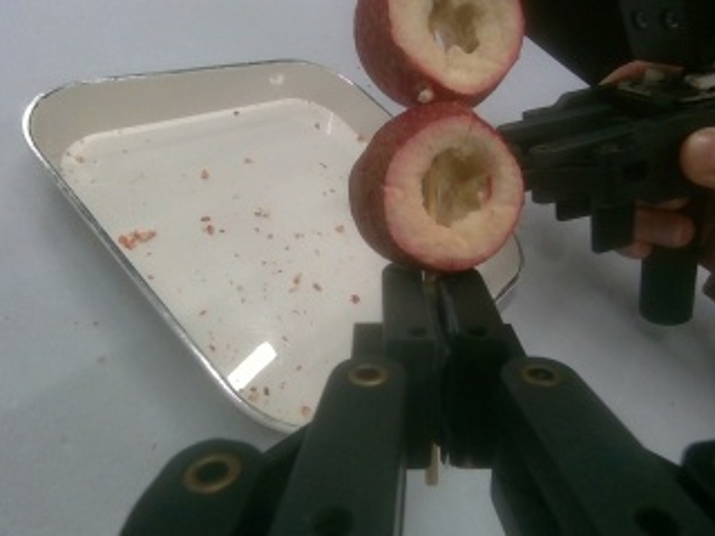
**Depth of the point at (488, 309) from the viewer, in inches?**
roughly 3.3 in

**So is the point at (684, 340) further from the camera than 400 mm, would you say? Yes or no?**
no

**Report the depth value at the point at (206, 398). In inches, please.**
roughly 5.4 in

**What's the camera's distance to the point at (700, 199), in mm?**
roughly 194 mm

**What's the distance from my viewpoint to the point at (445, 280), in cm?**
roughly 9.1 cm

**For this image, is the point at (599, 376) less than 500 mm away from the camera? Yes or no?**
yes

